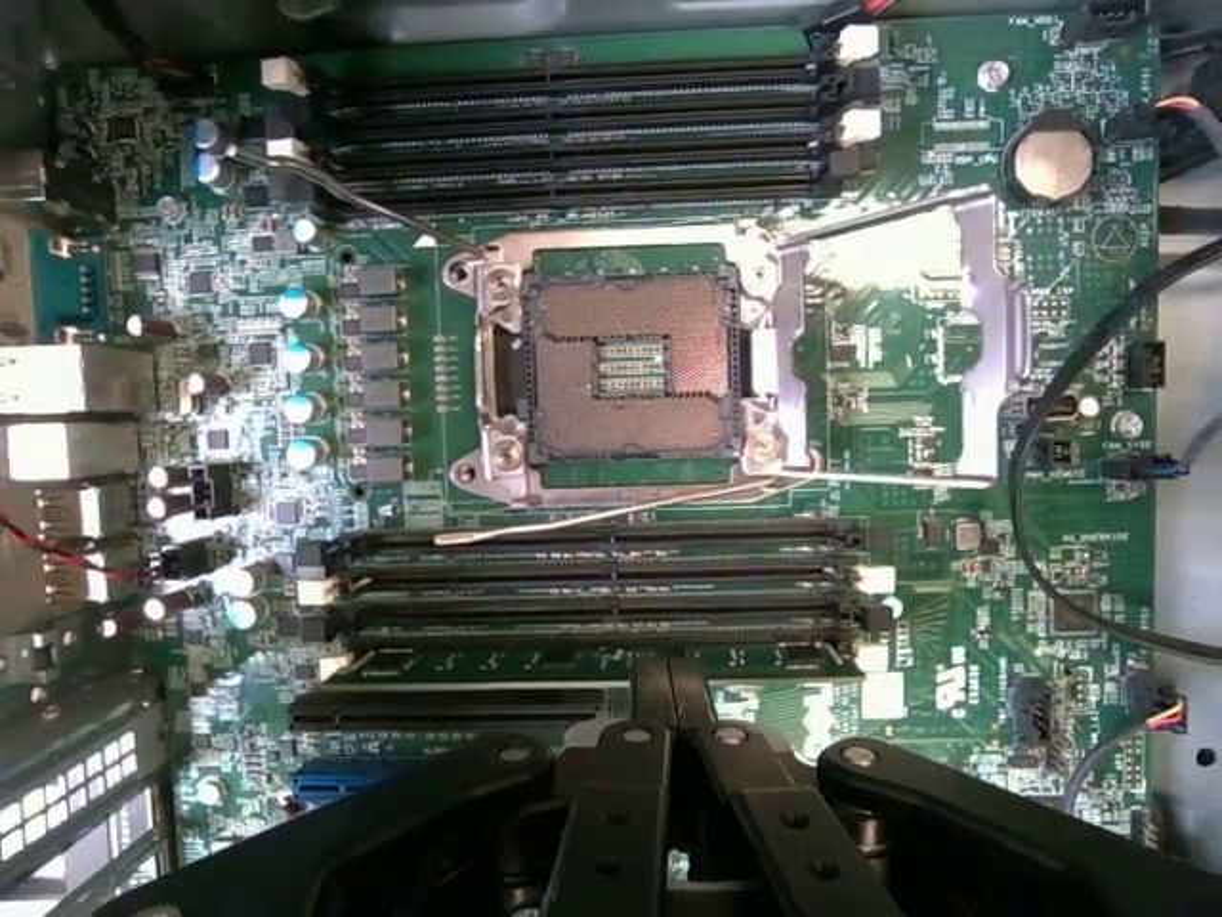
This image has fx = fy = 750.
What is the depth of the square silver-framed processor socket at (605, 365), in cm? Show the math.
True size ≈ 8.2 cm
Opposite edges: (475, 370), (781, 359)
Apparent size = sqrt((781 - 475)^2 + (370 - 359)^2) = 306 px
Distance = focal length * true size / apparent size = 750 * 8.2 / 306 = 20.1 cm
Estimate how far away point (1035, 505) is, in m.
0.208
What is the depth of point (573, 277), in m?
0.206
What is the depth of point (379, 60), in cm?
20.7
